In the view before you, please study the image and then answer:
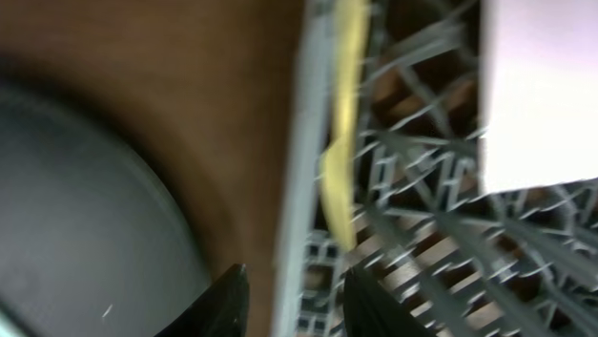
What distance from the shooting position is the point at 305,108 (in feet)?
0.44

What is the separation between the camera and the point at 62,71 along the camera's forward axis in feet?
0.77

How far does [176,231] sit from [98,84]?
0.13 metres

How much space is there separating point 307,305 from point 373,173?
12.1 centimetres

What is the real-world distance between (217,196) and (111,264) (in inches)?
4.64

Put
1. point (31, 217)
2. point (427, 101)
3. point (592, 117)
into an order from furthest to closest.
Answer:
1. point (31, 217)
2. point (427, 101)
3. point (592, 117)

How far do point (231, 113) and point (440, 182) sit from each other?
0.16 m

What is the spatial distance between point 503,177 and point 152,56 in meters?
0.24

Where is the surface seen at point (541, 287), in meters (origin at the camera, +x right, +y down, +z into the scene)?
(0.194, 0.096, 0.248)

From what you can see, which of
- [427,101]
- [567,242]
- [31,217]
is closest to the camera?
[427,101]

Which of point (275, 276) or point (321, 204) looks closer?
point (321, 204)

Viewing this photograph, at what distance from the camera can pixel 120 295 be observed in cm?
27.5

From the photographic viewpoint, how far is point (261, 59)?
227 millimetres

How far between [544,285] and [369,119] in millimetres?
196

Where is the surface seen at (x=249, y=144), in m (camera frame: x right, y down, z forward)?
(-0.039, -0.019, 0.242)

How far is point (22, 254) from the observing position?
0.27m

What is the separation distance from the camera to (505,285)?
251 mm

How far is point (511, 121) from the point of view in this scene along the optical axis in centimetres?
12.8

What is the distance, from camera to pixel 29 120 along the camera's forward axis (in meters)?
0.24

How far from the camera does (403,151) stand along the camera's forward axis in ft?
0.72

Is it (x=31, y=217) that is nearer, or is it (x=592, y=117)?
(x=592, y=117)

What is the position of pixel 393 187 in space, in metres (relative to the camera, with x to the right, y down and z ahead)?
(0.069, 0.014, 0.226)

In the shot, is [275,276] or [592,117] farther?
[275,276]
